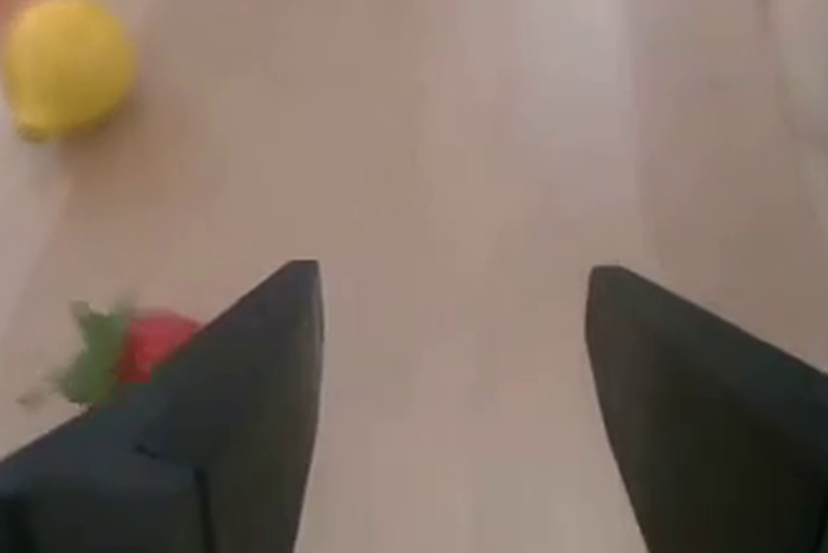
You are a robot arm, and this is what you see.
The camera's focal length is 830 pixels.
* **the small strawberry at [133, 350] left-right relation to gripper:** Left.
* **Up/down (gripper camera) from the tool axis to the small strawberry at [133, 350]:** Down.
